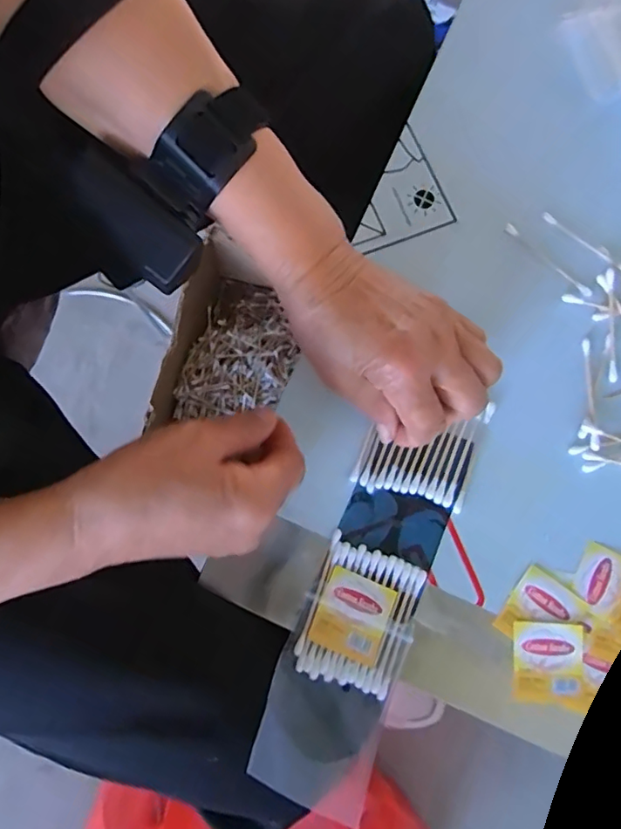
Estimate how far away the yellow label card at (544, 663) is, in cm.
31.2
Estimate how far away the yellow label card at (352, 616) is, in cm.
31.1
